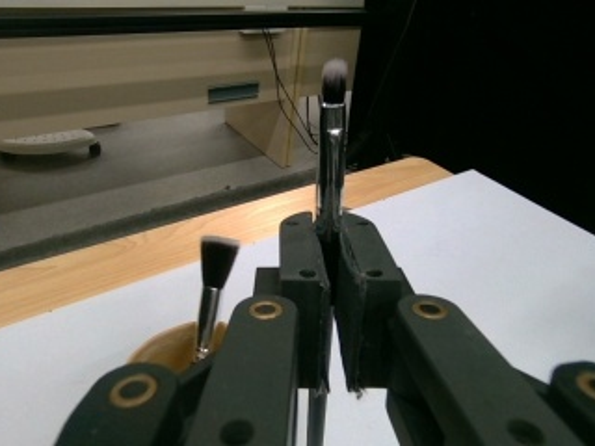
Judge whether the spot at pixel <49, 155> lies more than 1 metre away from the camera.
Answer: yes
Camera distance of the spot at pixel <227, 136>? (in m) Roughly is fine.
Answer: 2.1
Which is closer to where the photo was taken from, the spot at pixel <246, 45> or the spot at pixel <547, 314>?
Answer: spot at pixel <547, 314>
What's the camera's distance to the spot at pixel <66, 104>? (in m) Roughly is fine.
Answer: 1.2
